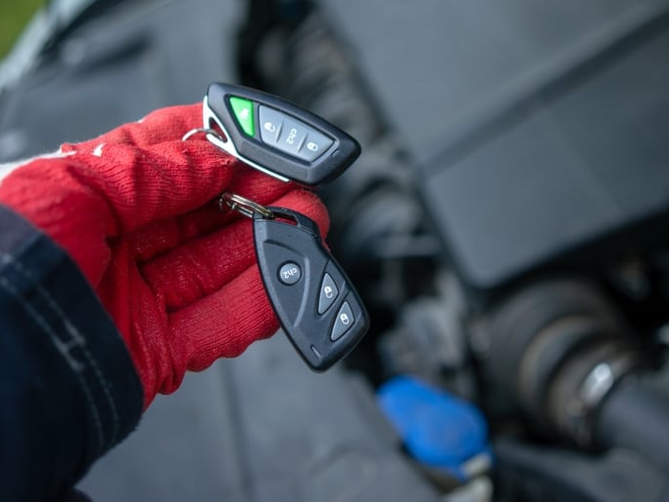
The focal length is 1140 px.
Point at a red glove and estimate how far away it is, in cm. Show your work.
Position in the image: (155, 237)
Opposite edges: (61, 148), (264, 337)
Apparent size = √((264 − 61)² + (337 − 148)²) = 277 px
True size ≈ 12.0 cm
Distance from the camera = focal length × true size / apparent size = 1140 × 12.0 / 277 = 49.4 cm
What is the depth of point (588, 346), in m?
0.752
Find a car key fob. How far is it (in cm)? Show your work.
Position in the image: (306, 289)
Opposite edges: (269, 208), (342, 358)
Apparent size = √((342 − 269)² + (358 − 208)²) = 167 px
True size ≈ 7.1 cm
Distance from the camera = focal length × true size / apparent size = 1140 × 7.1 / 167 = 48.5 cm
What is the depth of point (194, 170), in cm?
49.6
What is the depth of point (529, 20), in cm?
91.3
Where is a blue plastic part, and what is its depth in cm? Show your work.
Position in the image: (434, 424)
Opposite edges: (382, 384), (488, 456)
Apparent size = √((488 − 382)² + (456 − 384)²) = 128 px
True size ≈ 8.3 cm
Distance from the camera = focal length × true size / apparent size = 1140 × 8.3 / 128 = 73.9 cm
